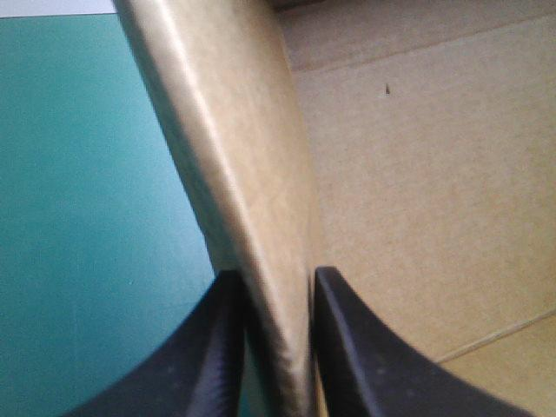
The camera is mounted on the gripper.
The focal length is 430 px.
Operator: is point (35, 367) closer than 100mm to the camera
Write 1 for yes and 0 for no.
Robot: 0
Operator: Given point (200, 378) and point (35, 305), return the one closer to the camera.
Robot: Point (200, 378).
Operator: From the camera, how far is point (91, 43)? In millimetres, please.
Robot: 440mm.
